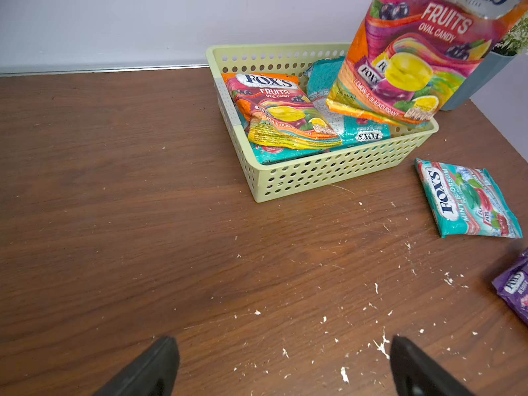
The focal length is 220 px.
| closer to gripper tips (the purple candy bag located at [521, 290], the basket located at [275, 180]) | The basket |
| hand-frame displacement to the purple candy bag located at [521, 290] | 13.5 inches to the right, 5.8 inches down and 6.7 inches forward |
